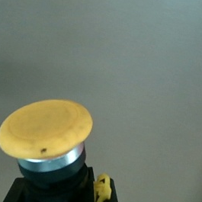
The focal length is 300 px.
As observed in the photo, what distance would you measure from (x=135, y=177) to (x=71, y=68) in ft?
0.664

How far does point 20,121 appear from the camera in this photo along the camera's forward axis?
0.125 m

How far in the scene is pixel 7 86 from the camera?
421 millimetres

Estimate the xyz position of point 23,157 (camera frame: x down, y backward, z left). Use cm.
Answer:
(2.2, -11.3, 3.0)

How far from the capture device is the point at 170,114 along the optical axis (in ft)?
1.435

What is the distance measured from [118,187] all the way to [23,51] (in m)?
0.261

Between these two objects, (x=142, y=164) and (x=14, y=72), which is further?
(x=142, y=164)

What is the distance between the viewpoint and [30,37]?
1.296 feet

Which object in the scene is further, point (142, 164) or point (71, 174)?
point (142, 164)

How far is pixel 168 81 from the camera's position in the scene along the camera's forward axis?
0.418 meters

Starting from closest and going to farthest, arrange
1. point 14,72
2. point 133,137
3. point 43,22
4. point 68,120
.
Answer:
point 68,120 → point 43,22 → point 14,72 → point 133,137

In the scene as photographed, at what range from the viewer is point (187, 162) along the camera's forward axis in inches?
18.39

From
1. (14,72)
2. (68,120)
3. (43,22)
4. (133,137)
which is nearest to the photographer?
(68,120)

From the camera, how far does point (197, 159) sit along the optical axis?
0.465 m

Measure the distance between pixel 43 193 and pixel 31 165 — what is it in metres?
0.016

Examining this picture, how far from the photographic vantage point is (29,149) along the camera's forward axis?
4.36 inches

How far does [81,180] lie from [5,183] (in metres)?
0.399

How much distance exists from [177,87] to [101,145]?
0.142 meters

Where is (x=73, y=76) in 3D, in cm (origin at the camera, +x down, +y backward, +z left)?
(-3.5, -41.6, 3.9)

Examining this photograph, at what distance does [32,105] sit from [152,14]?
29.0 centimetres

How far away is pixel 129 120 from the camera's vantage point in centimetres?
44.1

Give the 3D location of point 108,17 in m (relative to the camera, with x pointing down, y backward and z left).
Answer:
(-0.110, -0.386, -0.010)

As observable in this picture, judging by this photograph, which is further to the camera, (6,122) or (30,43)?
(30,43)
